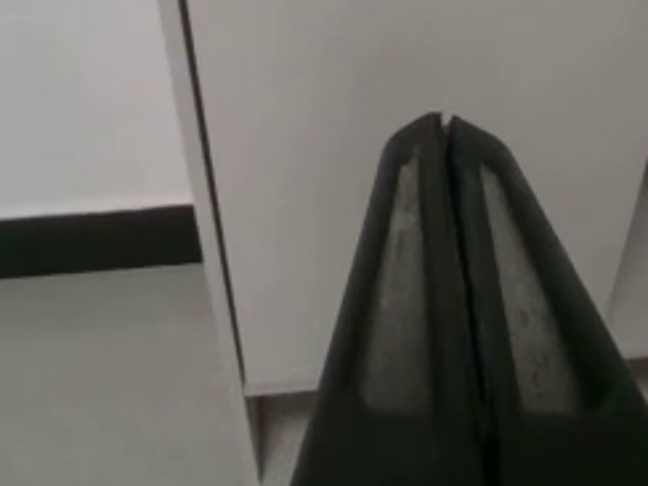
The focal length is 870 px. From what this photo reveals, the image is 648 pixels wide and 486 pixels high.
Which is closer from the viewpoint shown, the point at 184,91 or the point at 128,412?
the point at 184,91

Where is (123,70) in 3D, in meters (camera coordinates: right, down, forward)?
(-0.153, -0.134, 0.678)

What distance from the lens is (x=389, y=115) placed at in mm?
404

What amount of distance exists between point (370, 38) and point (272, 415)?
0.378 m

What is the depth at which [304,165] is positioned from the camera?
0.418m

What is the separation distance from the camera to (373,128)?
1.338 ft

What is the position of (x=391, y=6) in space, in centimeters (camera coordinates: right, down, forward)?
(2.9, -10.0, 36.4)

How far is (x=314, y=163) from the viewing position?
0.417 metres

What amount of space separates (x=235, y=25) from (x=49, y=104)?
37.9 centimetres

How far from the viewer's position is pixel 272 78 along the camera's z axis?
14.99 inches

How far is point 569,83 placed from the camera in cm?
40.4

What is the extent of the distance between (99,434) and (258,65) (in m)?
0.418

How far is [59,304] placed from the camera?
0.779 metres

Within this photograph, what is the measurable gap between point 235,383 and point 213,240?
0.119 metres

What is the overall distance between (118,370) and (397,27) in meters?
0.459

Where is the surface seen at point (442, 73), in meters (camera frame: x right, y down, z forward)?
(0.054, -0.077, 0.391)

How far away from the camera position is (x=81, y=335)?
29.82 inches

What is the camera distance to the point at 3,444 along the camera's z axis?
69.3cm
